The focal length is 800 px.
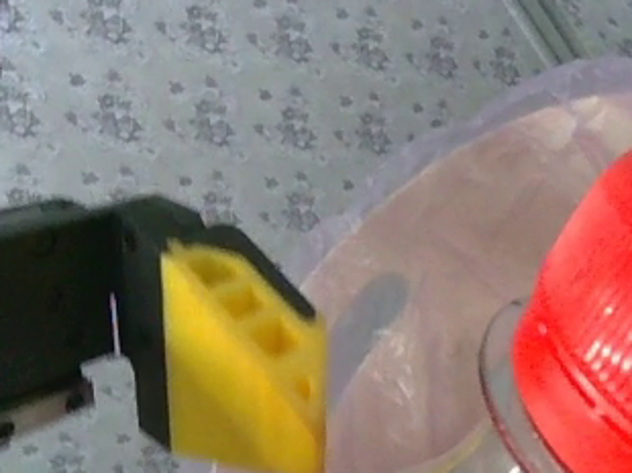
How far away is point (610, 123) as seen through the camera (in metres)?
0.34

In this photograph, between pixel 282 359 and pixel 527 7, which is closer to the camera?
pixel 282 359

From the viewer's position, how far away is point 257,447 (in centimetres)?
18.5

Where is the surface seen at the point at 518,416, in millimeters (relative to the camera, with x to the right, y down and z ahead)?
(15, 14, 58)

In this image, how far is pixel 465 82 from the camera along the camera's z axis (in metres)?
0.90

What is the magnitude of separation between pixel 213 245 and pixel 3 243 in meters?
0.05

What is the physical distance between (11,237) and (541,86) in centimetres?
24.7

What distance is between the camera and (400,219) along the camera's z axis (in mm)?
412

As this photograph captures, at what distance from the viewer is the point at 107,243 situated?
211 mm

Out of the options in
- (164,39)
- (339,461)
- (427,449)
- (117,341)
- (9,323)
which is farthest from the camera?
(164,39)

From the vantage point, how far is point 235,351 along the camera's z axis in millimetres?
182

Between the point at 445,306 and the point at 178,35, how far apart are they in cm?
45.5

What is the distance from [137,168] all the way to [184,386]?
597 millimetres

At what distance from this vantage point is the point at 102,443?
80.5 cm

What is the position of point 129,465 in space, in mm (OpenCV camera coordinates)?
(-188, 234, 822)

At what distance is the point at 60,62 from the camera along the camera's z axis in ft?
2.42

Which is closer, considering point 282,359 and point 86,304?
point 282,359

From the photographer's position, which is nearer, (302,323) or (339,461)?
(302,323)

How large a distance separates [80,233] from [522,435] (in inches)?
6.46

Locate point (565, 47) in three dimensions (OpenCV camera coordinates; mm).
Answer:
(290, -219, 913)

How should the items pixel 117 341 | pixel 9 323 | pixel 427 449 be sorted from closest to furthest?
pixel 9 323 → pixel 117 341 → pixel 427 449

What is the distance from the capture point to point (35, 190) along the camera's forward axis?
746 millimetres
